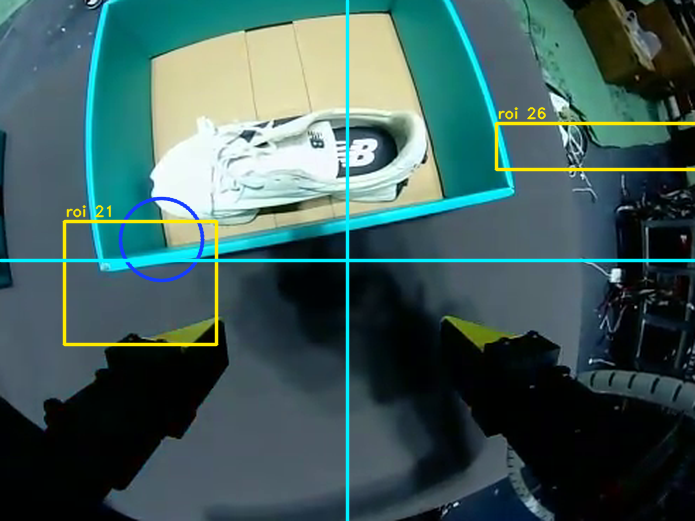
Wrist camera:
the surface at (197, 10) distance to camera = 22.6 centimetres.
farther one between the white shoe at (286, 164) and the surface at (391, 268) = The surface at (391, 268).
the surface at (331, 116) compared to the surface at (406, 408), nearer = The surface at (331, 116).
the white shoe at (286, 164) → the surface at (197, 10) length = 24.1 centimetres.
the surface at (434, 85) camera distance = 29.3 centimetres.
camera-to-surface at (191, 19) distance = 23.7 centimetres.
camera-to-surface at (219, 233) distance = 32.8 centimetres.
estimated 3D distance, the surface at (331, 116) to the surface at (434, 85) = 14.3 centimetres.
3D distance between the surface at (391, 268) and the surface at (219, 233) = 21.2 centimetres.
